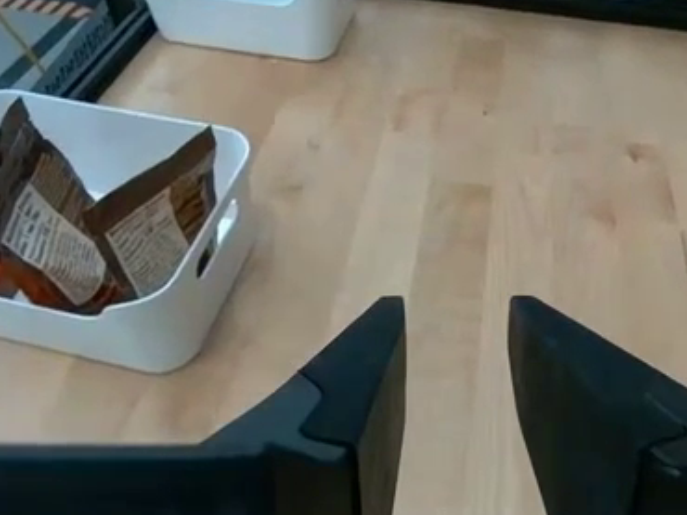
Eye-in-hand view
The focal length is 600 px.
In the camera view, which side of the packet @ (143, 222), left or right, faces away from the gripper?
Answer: left
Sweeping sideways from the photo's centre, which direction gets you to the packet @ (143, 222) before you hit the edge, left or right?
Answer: left
